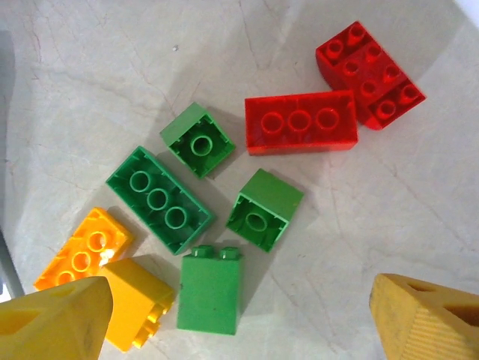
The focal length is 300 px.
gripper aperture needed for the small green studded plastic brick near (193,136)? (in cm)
I'd put it at 3.9 cm.

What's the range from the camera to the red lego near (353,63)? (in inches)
6.8 in, roughly.

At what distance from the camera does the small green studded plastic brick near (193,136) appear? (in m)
It's 0.179 m away.

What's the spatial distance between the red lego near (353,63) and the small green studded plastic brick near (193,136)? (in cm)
About 10.5 cm apart.

